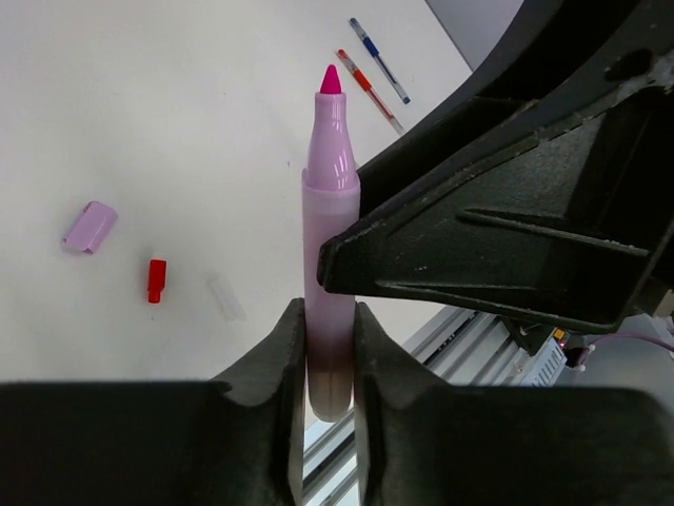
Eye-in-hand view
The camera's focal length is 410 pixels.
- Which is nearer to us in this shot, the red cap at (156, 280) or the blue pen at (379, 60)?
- the red cap
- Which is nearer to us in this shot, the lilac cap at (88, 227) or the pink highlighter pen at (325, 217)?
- the pink highlighter pen
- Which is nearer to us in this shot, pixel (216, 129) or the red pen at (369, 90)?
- pixel (216, 129)
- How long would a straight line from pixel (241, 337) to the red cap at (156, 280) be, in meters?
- approx. 0.08 meters
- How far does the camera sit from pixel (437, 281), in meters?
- approx. 0.11 meters
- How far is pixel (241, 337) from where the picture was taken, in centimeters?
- approx. 35 centimeters
